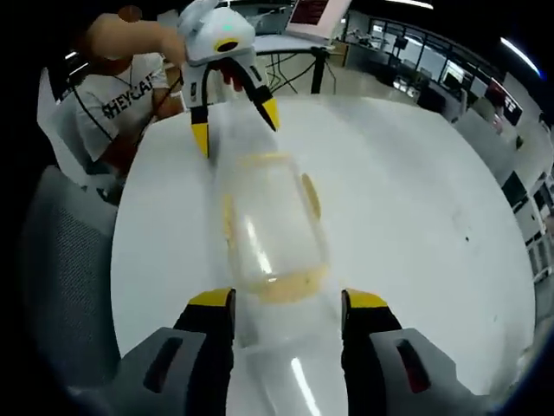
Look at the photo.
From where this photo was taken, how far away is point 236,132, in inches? Roughly 12.6 in from the viewpoint.
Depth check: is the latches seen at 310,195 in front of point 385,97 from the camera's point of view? yes
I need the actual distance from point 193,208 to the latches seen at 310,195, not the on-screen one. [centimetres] Close to 15.9 cm.
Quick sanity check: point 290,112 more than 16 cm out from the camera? yes
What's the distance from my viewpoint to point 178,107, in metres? Roughly 0.564 m.
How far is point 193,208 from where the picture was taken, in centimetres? 22.5 cm.
